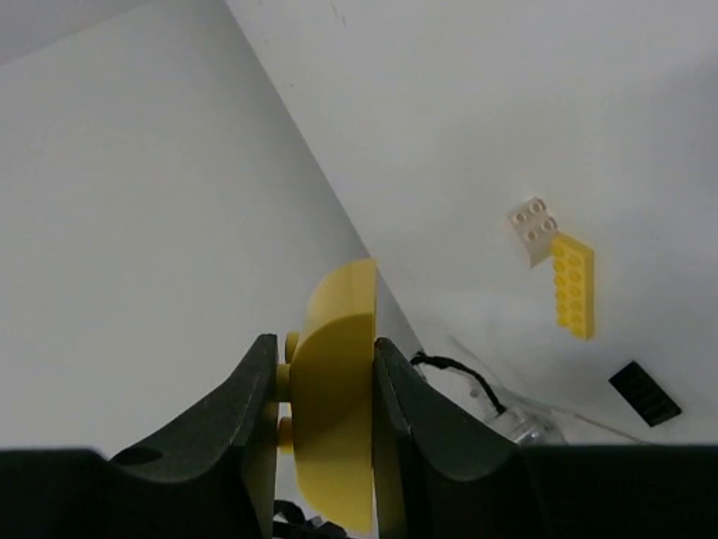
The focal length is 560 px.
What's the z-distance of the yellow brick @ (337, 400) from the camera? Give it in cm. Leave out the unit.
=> 12.9
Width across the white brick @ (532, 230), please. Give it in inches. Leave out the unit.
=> 1.2
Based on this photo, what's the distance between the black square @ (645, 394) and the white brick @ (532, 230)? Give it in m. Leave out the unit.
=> 0.156
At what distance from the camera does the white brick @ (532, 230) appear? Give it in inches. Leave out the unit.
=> 16.5
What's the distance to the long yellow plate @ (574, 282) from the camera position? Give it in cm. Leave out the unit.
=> 42.5
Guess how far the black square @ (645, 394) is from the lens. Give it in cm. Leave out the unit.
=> 42.6
